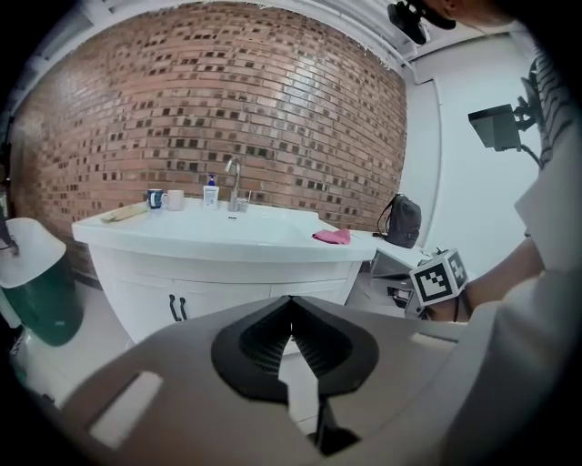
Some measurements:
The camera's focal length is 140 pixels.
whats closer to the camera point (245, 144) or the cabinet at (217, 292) The cabinet at (217, 292)
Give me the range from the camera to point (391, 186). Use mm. 1108mm
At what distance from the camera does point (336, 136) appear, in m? 0.797m
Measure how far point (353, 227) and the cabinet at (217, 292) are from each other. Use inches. 41.4in
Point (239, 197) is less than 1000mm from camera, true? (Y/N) Y
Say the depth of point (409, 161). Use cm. 102.7cm
